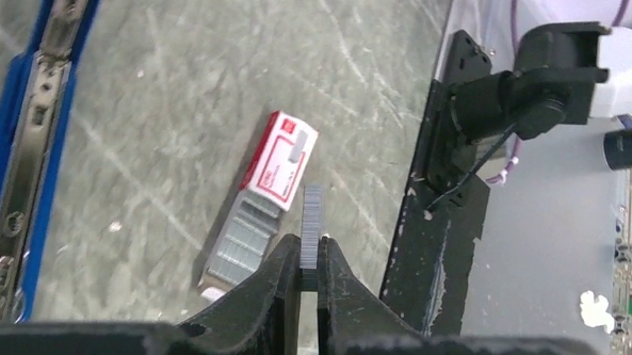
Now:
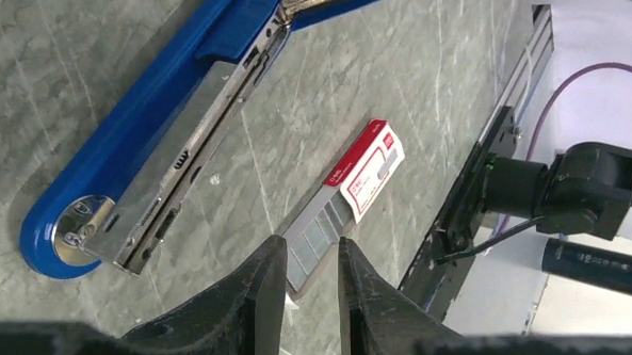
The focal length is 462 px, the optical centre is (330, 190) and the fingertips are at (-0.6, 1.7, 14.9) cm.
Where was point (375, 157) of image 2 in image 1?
[279, 146]
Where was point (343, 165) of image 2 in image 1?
[251, 166]
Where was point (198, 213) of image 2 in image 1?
[111, 258]
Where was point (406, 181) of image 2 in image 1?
[349, 151]
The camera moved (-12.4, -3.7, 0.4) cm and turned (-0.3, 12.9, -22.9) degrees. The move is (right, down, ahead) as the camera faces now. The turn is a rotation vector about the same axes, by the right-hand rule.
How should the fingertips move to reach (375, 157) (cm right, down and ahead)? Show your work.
In image 1: (279, 146)
Lens distortion: small
With the camera's turn undone = (279, 146) rotated by (0.3, -12.9, 22.9) degrees = (195, 103)
Disparity in x = 195 - 375 = -180 px
Pixels from centre = 195 - 330 = -135 px
Depth = (focal length * move right - pixels from centre * move ahead) / disparity = (462 * (-12.4) - (-135) * 0.4) / (-180) = (-5728.8 - (-54)) / (-180) = -5674.8 / (-180) = 31.5 cm
Right of the camera = (x - centre x) * depth / focal length = (375 - 330) * 31.5 / 462 = 3.1 cm
Down from the camera = (y - centre y) * depth / focal length = (157 - 190) * 31.5 / 462 = -2.2 cm
From the fingertips = (right, down, depth) - fingertips = (3.1, -2.2, 31.5) - (-0.6, 1.7, 14.9) = (3.7, -3.9, 16.6) cm
Between the fingers? no
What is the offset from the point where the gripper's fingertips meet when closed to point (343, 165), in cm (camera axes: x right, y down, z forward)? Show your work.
In image 1: (251, 166)
Lens distortion: small
With the camera's turn undone = (251, 166) rotated by (0.3, -12.9, 22.9) degrees = (158, 110)
Disparity in x = 158 - 343 = -185 px
Pixels from centre = 158 - 330 = -172 px
Depth = (focal length * move right - pixels from centre * move ahead) / disparity = (462 * (-12.4) - (-172) * 0.4) / (-185) = (-5728.8 - (-68.8)) / (-185) = -5660 / (-185) = 30.6 cm
Right of the camera = (x - centre x) * depth / focal length = (343 - 330) * 30.6 / 462 = 0.9 cm
Down from the camera = (y - centre y) * depth / focal length = (165 - 190) * 30.6 / 462 = -1.7 cm
From the fingertips = (right, down, depth) - fingertips = (0.9, -1.7, 30.6) - (-0.6, 1.7, 14.9) = (1.5, -3.4, 15.7) cm
Between the fingers? no
